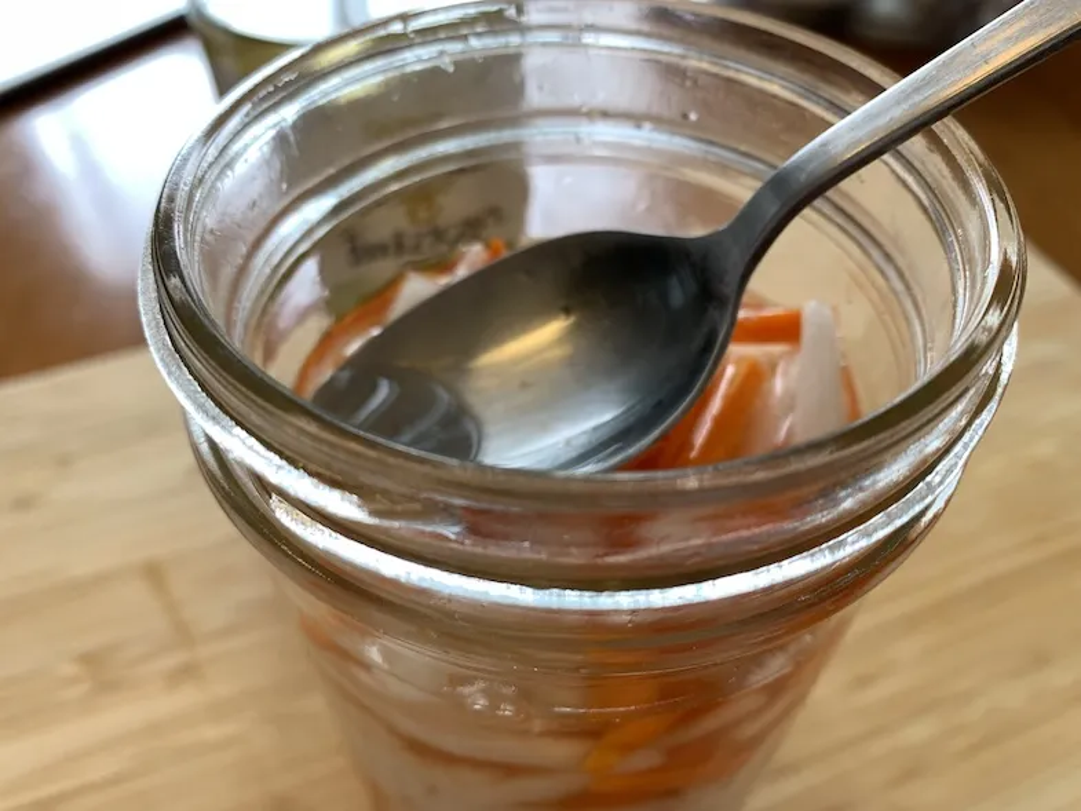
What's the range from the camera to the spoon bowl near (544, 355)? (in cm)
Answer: About 16.4 centimeters.
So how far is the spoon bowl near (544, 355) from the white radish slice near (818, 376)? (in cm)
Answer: That's roughly 2.5 centimeters.
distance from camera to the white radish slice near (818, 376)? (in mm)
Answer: 168 millimeters, roughly.
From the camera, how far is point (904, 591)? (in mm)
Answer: About 194 millimeters.
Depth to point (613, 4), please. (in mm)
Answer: It's about 173 millimeters away.
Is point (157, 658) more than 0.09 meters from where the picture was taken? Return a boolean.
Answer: True
